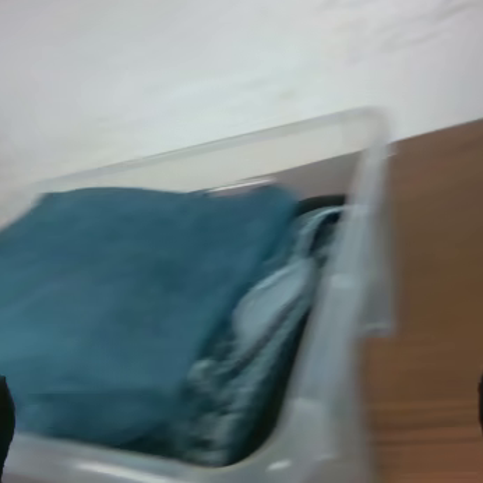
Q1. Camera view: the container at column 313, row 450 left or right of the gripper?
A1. Right, I think.

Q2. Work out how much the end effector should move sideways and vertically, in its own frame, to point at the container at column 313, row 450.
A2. You'd move 2.4cm right and 3.6cm down.

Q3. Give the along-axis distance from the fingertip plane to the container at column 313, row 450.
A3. Approx. 1.7cm.

